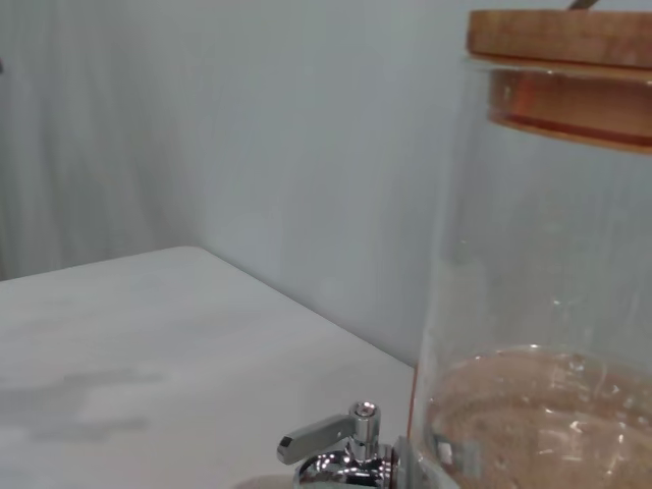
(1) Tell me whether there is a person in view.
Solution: No, there is no person in view.
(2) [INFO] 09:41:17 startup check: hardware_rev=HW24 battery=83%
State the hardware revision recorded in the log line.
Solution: The hardware revision is HW24.
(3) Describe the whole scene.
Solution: A clear container with a round lid and a shiny spigot stands at the right, partly out of view. It is next to a pale tabletop with a rounded corner, and a plain light grey surface rises behind it. Some greyish folds, like a curtain, are visible at the left.
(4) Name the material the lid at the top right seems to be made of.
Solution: Wood
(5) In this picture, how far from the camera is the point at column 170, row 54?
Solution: 83.5 cm
